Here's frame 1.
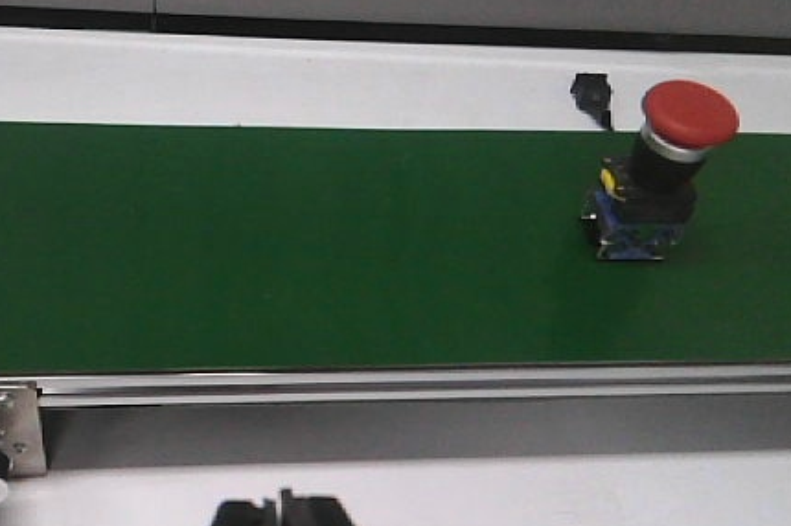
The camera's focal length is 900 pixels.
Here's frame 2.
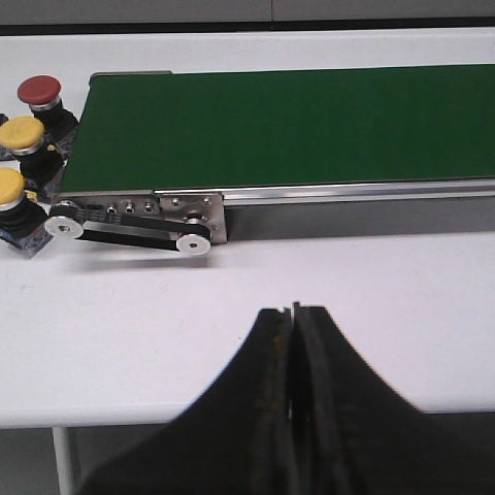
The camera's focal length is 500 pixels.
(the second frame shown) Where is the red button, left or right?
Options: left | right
left
